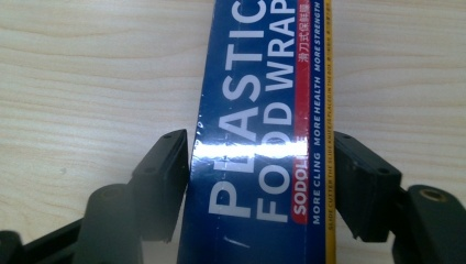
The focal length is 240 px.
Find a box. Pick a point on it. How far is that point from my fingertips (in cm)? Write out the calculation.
Where the fingertips would meet: pixel (251, 145), depth ≈ 11.2 cm
Box: pixel (259, 217), depth ≈ 7.6 cm
Forward = object depth - fingertip depth = 7.6 - 11.2 = -3.6 cm
Right of the fingertips ≈ 0.0 cm
Down from the fingertips ≈ 2.1 cm
Distance = sqrt(forward^2 + right^2 + down^2) = sqrt((-3.6)^2 + 0.0^2 + 2.1^2) = 4.2 cm
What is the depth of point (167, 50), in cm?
15.3
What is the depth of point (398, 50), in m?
0.15
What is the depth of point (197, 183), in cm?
7.6
